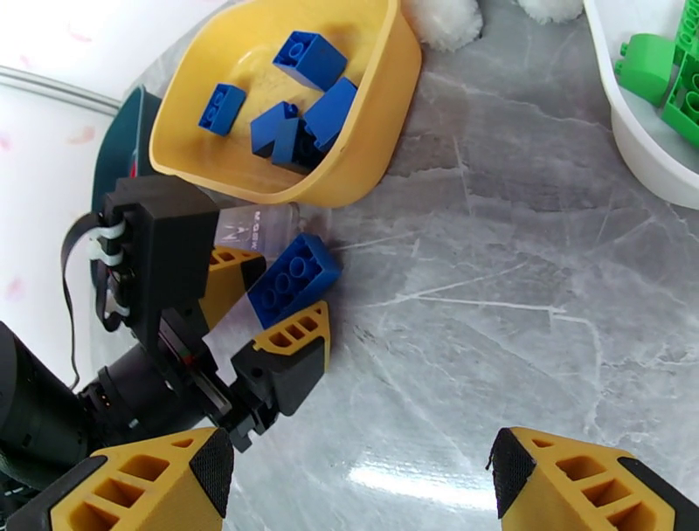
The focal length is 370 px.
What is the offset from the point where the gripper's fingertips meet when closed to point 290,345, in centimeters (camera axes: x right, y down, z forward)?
(-3.7, -1.0, 9.3)

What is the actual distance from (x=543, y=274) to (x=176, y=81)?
347 millimetres

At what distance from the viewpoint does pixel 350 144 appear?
171 mm

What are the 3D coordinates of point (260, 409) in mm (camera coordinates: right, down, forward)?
(-53, 76, 185)

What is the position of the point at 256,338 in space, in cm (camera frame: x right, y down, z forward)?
(-5.1, 3.5, 17.9)

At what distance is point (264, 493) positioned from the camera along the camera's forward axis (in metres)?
0.263

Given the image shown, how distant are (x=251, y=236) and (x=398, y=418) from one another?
16.4 cm

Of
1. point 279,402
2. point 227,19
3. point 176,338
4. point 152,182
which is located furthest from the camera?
point 227,19

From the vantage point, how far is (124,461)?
0.063 meters

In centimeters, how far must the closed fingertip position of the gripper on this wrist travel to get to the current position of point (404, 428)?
12.7

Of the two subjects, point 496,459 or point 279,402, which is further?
point 279,402

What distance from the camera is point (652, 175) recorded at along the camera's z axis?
0.374 feet

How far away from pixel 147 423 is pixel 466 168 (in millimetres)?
220

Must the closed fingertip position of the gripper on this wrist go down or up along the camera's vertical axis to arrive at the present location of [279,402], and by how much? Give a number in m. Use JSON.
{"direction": "down", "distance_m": 0.024}

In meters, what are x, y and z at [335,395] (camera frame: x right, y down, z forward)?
(-0.016, 0.084, 0.233)

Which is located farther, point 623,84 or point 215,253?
point 215,253

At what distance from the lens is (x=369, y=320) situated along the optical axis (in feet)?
0.739

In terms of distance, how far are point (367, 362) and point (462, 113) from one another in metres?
0.164

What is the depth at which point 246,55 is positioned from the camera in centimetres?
31.6

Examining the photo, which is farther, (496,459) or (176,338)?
(176,338)

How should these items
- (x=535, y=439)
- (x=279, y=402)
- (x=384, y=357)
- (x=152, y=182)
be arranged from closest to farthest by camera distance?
(x=535, y=439), (x=152, y=182), (x=279, y=402), (x=384, y=357)

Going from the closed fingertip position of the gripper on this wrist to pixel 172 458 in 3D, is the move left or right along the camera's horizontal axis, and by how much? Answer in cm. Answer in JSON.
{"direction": "left", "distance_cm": 4.6}

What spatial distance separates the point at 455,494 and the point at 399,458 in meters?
0.043

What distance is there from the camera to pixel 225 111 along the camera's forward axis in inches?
11.79

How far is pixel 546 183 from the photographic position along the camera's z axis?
17.5 centimetres

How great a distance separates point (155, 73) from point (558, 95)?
604mm

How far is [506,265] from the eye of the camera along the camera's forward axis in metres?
0.184
